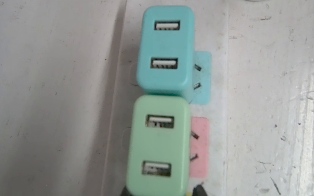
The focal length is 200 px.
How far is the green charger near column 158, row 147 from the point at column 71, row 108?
11.8 cm
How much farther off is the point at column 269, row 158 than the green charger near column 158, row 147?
5.9 cm
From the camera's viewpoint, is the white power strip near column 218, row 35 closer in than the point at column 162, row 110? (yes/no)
No
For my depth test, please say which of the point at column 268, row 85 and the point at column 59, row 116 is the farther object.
The point at column 59, row 116
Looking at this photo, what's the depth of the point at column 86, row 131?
17.3 cm
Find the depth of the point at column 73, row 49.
18.6 cm
